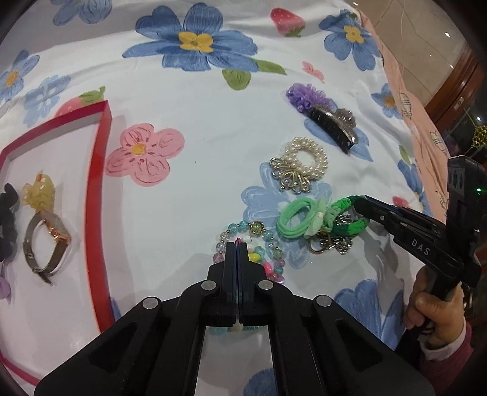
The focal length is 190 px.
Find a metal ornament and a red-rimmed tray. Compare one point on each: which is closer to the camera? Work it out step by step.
Metal ornament: pixel (301, 166), depth ~ 19.5 cm
Red-rimmed tray: pixel (97, 189), depth ~ 12.7 cm
Comparison: 12.7 < 19.5
Answer: red-rimmed tray
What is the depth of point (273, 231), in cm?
15.9
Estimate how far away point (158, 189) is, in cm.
15.1
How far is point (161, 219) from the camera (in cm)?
14.0
